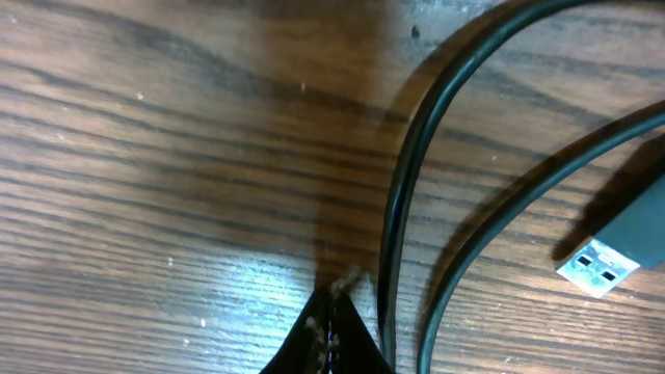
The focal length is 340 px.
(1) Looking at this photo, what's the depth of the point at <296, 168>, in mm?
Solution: 78 mm, roughly.
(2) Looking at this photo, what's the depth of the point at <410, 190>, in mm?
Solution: 79 mm, roughly.
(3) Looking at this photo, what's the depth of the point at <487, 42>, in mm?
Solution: 66 mm, roughly.
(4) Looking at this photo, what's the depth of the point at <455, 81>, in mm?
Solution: 69 mm, roughly.
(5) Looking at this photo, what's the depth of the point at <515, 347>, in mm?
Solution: 103 mm, roughly.
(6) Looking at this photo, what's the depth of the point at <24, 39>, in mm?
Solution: 67 mm, roughly.
